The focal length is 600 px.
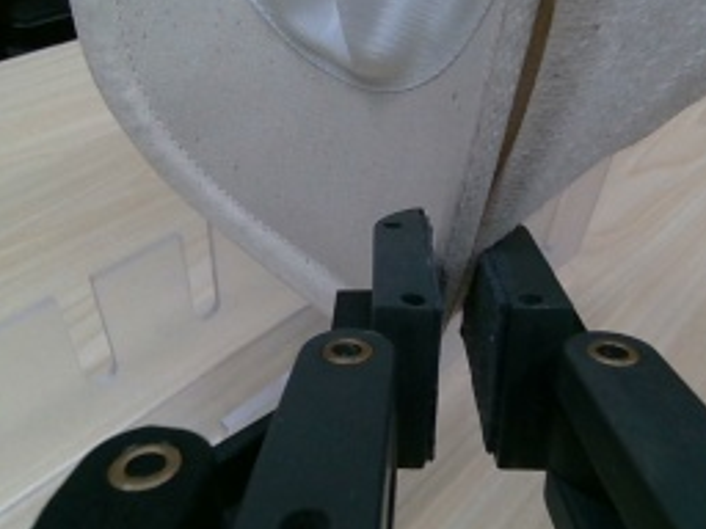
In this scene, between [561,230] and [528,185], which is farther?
[561,230]

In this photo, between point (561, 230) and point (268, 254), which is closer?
point (268, 254)

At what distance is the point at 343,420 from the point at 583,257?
240mm

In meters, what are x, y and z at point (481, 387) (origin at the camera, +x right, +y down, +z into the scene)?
(0.020, 0.019, 0.092)

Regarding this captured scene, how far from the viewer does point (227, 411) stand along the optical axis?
217 millimetres

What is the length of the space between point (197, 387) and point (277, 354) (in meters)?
0.03

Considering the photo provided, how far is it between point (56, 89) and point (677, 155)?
0.37 meters

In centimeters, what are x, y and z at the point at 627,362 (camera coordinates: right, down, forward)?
(3.4, 1.2, 7.1)

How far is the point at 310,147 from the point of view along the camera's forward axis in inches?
6.71

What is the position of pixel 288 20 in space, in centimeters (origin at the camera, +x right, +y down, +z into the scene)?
(-1.7, -6.7, 16.6)

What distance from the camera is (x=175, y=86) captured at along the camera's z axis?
0.569ft

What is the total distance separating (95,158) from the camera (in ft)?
1.06

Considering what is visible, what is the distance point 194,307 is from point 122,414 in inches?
1.73

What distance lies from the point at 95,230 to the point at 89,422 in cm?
10.6

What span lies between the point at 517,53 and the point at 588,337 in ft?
0.13

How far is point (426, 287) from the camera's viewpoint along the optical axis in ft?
0.28

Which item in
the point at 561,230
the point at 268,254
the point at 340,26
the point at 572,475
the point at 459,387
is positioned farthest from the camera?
the point at 561,230

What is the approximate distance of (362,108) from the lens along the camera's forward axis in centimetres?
16.1

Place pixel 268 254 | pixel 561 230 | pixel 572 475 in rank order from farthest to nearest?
pixel 561 230, pixel 268 254, pixel 572 475

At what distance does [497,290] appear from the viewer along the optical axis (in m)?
0.09

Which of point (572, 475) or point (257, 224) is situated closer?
point (572, 475)

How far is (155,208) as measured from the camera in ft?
0.97

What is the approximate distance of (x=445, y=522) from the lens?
190 millimetres
